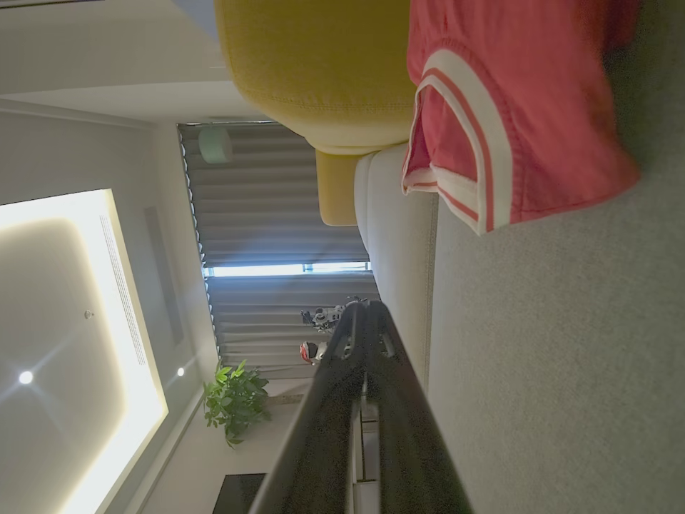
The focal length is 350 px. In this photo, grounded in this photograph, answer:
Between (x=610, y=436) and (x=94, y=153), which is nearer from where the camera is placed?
(x=610, y=436)

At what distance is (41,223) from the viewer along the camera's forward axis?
2.249 m

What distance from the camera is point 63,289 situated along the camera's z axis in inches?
93.53

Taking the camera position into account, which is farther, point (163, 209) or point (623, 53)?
point (163, 209)

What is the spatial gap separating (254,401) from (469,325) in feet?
12.245

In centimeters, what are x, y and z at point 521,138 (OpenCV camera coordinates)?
(7.6, -5.1, 14.9)

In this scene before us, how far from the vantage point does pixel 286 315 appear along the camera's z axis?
4198 mm

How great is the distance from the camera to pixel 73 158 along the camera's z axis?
102.28 inches

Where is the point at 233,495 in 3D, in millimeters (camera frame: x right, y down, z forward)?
(-900, 1964, 2767)

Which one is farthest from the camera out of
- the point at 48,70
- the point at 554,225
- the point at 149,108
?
the point at 149,108

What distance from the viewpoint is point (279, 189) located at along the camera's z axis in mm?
3877

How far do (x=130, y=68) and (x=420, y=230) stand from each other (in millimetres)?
1794

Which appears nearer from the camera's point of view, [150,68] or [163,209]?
[150,68]

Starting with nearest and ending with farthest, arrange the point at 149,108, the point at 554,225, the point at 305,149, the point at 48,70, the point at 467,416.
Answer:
the point at 554,225 → the point at 467,416 → the point at 48,70 → the point at 149,108 → the point at 305,149

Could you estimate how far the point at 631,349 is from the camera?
133 mm

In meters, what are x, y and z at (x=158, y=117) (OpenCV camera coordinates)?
(-1.601, -1.214, 3.233)

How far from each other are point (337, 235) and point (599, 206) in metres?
3.848

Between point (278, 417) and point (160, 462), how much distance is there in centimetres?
113.1

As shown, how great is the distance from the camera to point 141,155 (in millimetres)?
3462

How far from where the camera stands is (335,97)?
53.9cm

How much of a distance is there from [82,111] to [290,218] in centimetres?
193.9

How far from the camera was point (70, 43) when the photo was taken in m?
1.727

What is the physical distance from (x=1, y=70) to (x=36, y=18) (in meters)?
0.333
